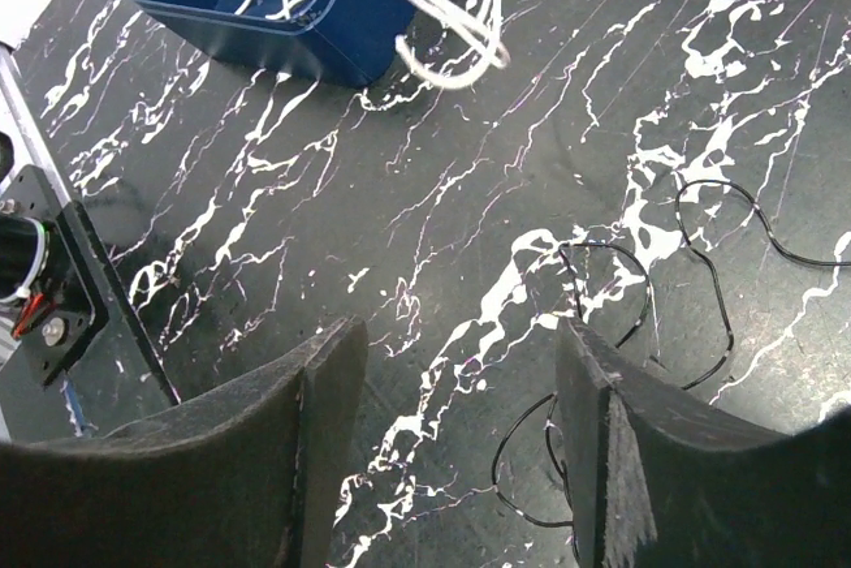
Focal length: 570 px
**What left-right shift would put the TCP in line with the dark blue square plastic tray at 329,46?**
Close to 7.2cm to the left.

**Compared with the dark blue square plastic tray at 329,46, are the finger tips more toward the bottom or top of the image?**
The finger tips are nearer the bottom of the image than the dark blue square plastic tray at 329,46.

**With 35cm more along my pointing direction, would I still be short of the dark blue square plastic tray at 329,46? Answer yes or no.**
No.

